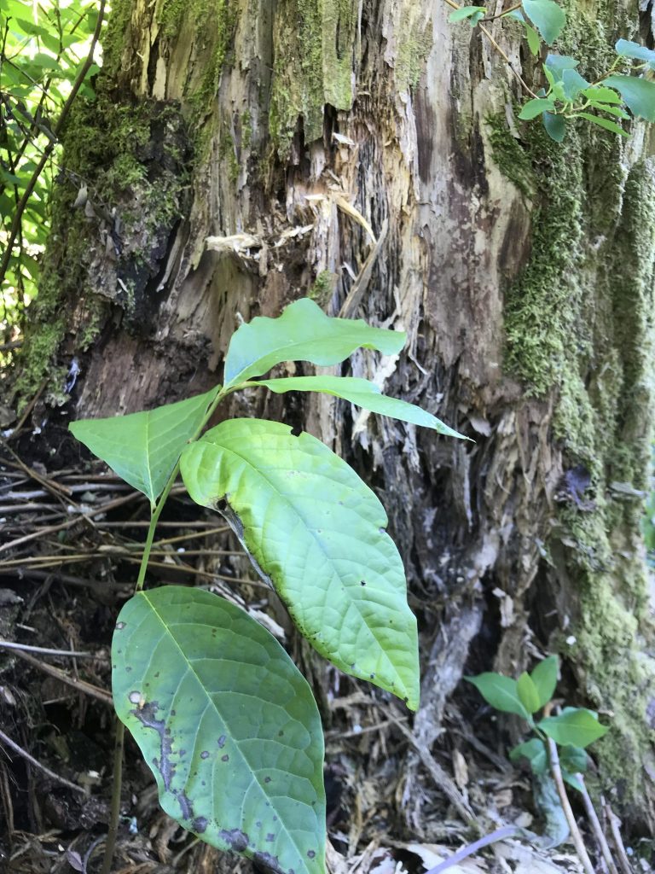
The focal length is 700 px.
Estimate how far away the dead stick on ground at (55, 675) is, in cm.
42.2
